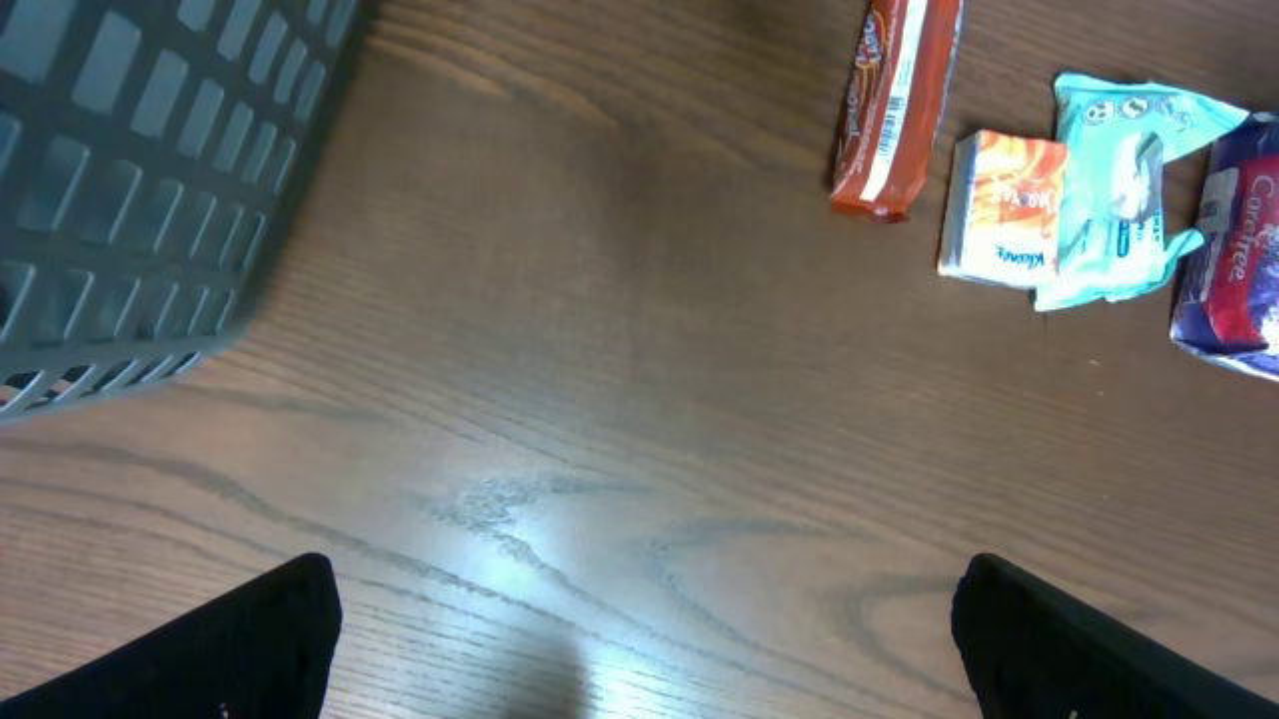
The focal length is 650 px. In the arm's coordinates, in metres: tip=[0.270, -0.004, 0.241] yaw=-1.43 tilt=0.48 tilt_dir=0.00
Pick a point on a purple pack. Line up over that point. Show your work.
Purple pack: pixel (1228, 302)
Going straight down, the gripper lands at: (608, 431)
Offset right in the image ≈ 0.311 m
Offset up in the image ≈ 0.071 m
Image right, in the arm's axes = (cos(yaw), sin(yaw)) = (cos(-1.43), sin(-1.43)) = (0.140, -0.990)
Image up, in the arm's axes = (-sin(yaw), cos(yaw)) = (0.990, 0.140)
Move = offset right * image right + offset up * image up = 0.311 * (0.140, -0.990) + 0.071 * (0.990, 0.140) = (0.114, -0.298) m
Target = tip + move = (0.270, -0.004) + (0.114, -0.298) = (0.384, -0.302) m
Length of the move = sqrt(0.114^2 + (-0.298)^2) = 0.319 m
Lined up before moving (within 0.02 m)? 0.319 >= 0.02, so no
